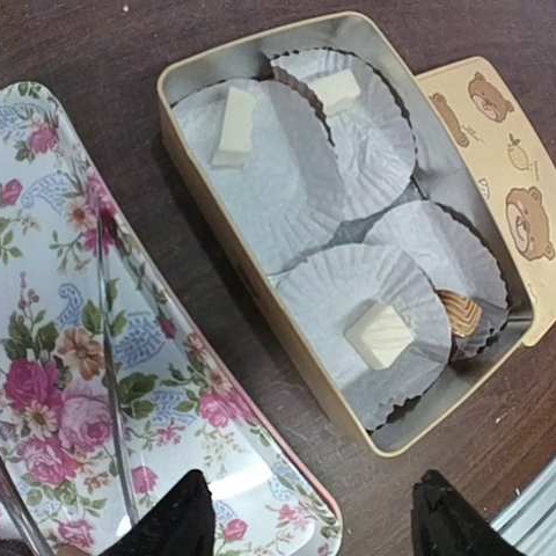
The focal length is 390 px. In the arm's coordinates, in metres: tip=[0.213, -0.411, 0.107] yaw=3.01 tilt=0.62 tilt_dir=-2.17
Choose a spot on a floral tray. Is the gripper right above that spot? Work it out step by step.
Floral tray: pixel (16, 184)
Spot straight below the gripper: (260, 428)
Gap right in the image: about -0.126 m
Gap up in the image: about 0.110 m
Image right, in the arm's axes = (cos(yaw), sin(yaw)) = (cos(3.01), sin(3.01)) = (-0.991, 0.131)
Image up, in the arm's axes = (-sin(yaw), cos(yaw)) = (-0.131, -0.991)
Move = gap right * image right + gap up * image up = -0.126 * (-0.991, 0.131) + 0.110 * (-0.131, -0.991) = (0.110, -0.126) m
Goal = tip + move = (0.213, -0.411) + (0.110, -0.126) = (0.323, -0.537) m
Distance to move = sqrt(0.110^2 + (-0.126)^2) = 0.167 m
Lined up (within 0.02 m)? 0.167 >= 0.02, so no
